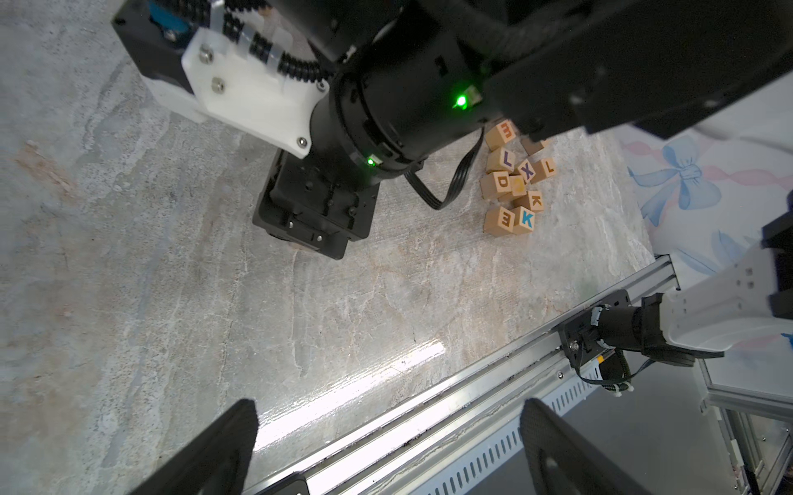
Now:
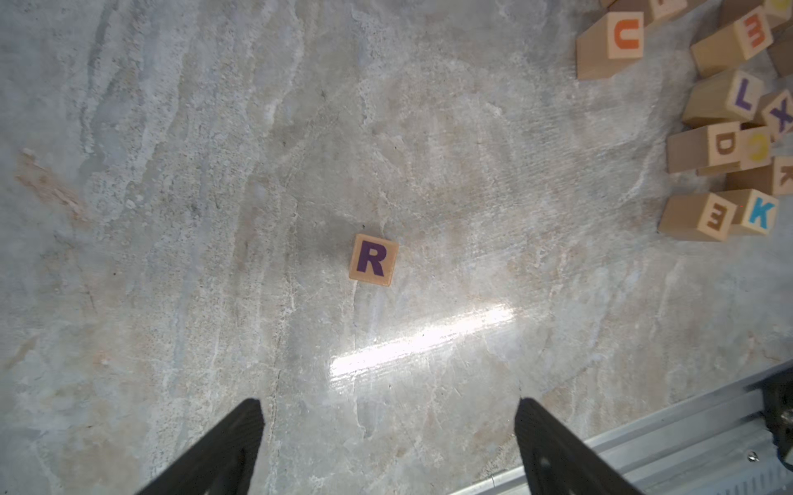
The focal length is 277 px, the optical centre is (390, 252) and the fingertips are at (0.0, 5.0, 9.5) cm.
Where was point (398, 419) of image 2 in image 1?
[327, 359]
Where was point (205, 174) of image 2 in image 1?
[183, 173]
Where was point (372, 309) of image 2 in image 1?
[307, 274]
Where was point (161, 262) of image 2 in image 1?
[137, 233]
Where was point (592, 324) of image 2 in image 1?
[454, 287]
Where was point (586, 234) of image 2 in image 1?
[443, 230]
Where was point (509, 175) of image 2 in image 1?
[395, 192]
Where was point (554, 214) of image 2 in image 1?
[423, 217]
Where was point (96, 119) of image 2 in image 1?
[99, 127]
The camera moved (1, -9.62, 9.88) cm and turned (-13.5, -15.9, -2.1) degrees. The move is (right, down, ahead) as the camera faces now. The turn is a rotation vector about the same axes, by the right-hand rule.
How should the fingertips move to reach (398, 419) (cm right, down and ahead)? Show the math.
In image 1: (327, 359)
Lens distortion: small
Without the rotation = (327, 359) rotated by (13.5, 15.9, 2.1) degrees = (404, 286)
Shift in y = 286 - 419 = -133 px
Pixels from centre = 286 - 252 = 34 px
Depth = (focal length · move down - pixels from centre · move ahead) / shift = (277 · (-9.62) - 34 · 9.88) / (-133) = (-2664.74 - 335.92) / (-133) = -3000.66 / (-133) = 22.6 cm
Right of the camera ≈ 0.7 cm
Down from the camera ≈ 12.8 cm
Offset = (right, down, depth) - fingertips = (0.7, 12.8, 22.6) - (0.0, 5.0, 9.5) = (0.7, 7.8, 13.1) cm
Between the fingers? no
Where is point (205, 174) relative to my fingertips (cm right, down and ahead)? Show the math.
In image 1: (183, 173)
Lens distortion: small
Without the rotation = (183, 173) rotated by (13.5, 15.9, 2.1) degrees = (275, 108)
Shift in x = 275 - 205 = 70 px
Pixels from centre = 275 - 390 = -115 px
Depth = (focal length · move right - pixels from centre · move ahead) / shift = (277 · 1 - (-115) · 9.88) / 70 = (277 - (-1136.2)) / 70 = 1413.2 / 70 = 20.2 cm
Right of the camera ≈ -13.5 cm
Down from the camera ≈ -5.3 cm
Offset = (right, down, depth) - fingertips = (-13.5, -5.3, 20.2) - (0.0, 5.0, 9.5) = (-13.5, -10.3, 10.7) cm
Between the fingers? no
